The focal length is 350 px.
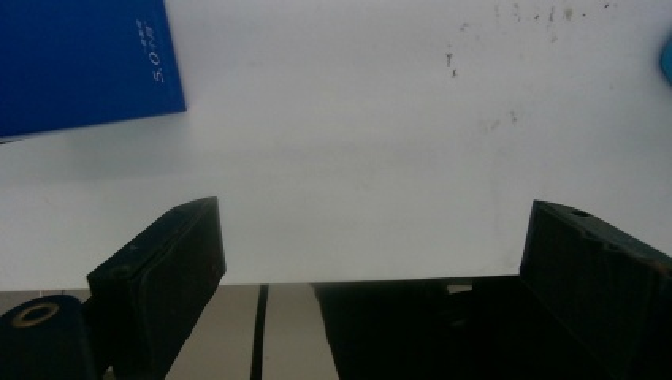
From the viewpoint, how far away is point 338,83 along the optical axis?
0.763 feet

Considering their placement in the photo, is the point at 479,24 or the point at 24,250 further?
the point at 24,250

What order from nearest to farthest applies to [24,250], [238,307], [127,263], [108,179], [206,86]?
[127,263] → [206,86] → [108,179] → [24,250] → [238,307]

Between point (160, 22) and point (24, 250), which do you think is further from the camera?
point (24, 250)

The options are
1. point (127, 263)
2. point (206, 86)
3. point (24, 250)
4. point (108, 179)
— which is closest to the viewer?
point (127, 263)

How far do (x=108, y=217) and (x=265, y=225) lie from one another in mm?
125

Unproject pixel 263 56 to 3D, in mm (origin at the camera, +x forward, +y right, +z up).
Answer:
(229, -48, 90)

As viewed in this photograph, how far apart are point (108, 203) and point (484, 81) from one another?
0.952 feet

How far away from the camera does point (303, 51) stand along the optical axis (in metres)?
0.227

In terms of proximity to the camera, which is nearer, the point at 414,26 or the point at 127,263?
the point at 127,263

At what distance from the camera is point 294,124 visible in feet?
0.794

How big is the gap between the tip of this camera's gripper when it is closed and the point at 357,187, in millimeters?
141

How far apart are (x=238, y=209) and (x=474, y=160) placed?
178mm

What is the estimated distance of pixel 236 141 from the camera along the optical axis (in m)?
0.247

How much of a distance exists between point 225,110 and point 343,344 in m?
0.326

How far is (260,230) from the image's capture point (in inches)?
10.52

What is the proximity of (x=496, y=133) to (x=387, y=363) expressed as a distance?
0.985 ft

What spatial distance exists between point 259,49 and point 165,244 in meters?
0.191

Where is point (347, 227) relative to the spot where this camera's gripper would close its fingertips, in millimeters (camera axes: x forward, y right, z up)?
(150, -1, -21)

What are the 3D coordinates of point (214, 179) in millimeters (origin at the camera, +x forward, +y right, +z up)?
(256, -91, 8)

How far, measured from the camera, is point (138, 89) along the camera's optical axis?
0.609ft

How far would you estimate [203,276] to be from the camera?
8.5 centimetres

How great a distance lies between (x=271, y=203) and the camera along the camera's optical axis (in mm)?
260

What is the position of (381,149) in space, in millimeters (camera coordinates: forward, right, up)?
(245, 32, 29)

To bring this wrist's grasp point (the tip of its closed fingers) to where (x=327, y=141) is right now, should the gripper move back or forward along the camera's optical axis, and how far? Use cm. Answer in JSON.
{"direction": "forward", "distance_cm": 13.1}

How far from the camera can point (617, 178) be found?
244 millimetres

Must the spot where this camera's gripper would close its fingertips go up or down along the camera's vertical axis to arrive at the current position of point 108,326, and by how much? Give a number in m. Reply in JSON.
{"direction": "down", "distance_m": 0.017}
